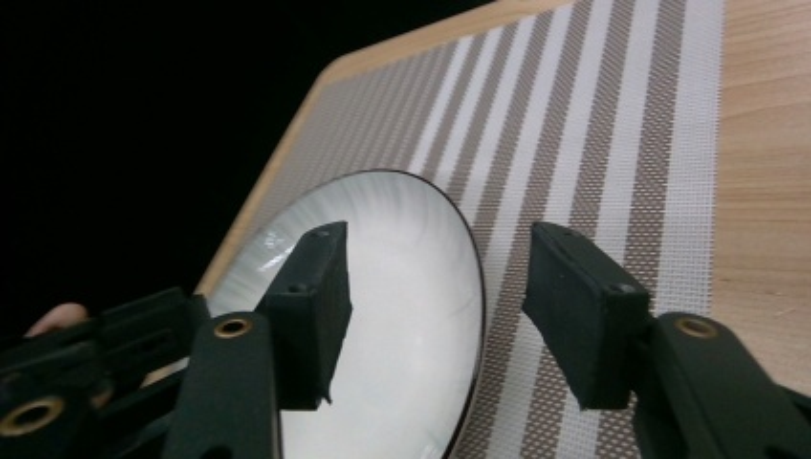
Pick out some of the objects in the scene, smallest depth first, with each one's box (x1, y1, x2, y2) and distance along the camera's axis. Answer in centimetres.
white plate: [208, 172, 484, 459], 17.7 cm
striped placemat: [249, 0, 723, 457], 19.2 cm

